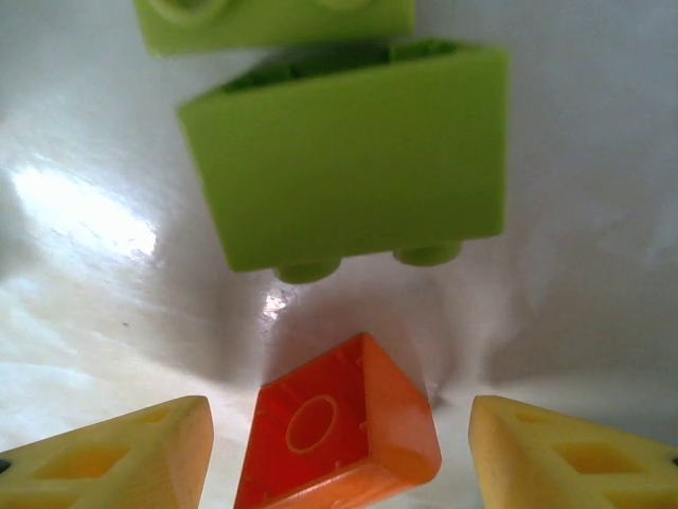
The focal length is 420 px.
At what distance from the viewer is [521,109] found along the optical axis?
0.226ft

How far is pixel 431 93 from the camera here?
0.038 m

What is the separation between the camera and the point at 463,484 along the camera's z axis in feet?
0.394

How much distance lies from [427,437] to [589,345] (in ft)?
0.139

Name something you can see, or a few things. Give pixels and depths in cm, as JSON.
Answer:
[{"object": "green lego", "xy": [350, 170], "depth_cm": 4.2}, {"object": "orange-red lego", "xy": [339, 435], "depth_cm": 7.7}]

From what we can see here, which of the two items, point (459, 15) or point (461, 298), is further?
point (461, 298)

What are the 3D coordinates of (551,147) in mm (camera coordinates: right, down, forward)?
(37, -19, 72)

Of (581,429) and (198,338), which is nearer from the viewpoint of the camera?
(581,429)

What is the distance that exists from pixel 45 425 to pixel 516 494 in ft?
0.376

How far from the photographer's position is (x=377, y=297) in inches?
3.45

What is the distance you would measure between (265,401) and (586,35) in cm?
9.3

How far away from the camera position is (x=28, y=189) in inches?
3.01

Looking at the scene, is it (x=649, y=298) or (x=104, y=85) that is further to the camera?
(x=649, y=298)

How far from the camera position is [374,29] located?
0.044m

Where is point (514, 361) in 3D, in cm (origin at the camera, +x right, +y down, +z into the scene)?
(4.1, 2.4, 9.6)

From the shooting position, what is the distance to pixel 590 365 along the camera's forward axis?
97 mm

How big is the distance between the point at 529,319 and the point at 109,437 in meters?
0.085

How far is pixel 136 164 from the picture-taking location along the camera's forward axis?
7.4 centimetres
